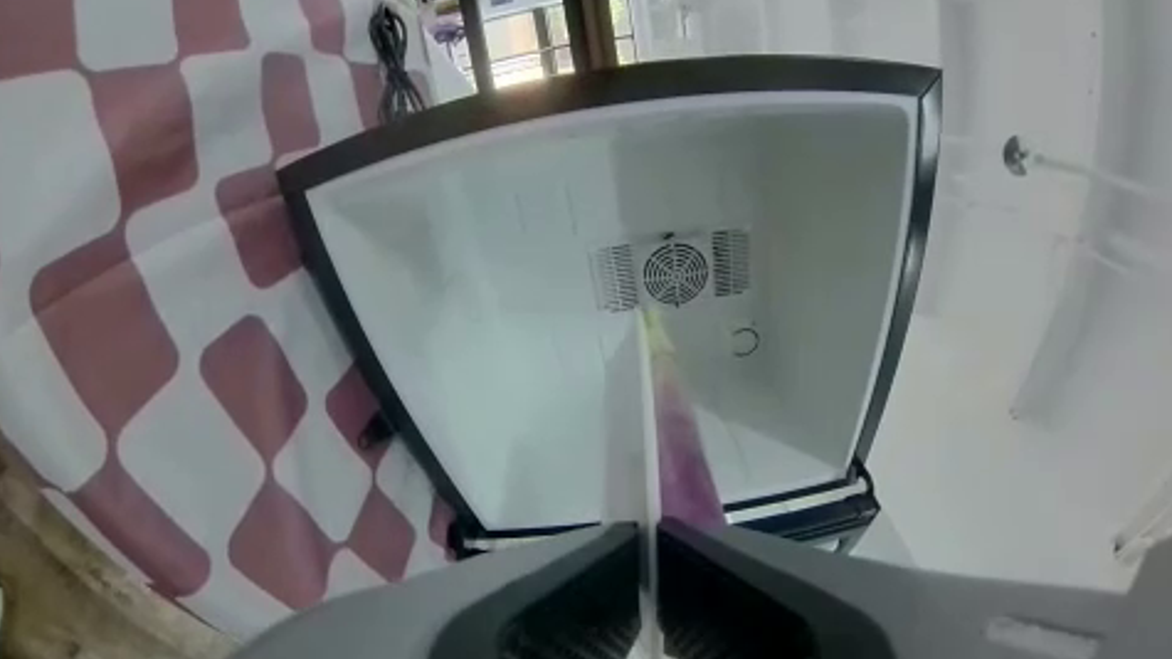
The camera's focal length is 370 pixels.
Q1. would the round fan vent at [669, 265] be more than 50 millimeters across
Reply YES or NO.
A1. YES

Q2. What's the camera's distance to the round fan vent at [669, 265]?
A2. 0.479 meters, roughly.

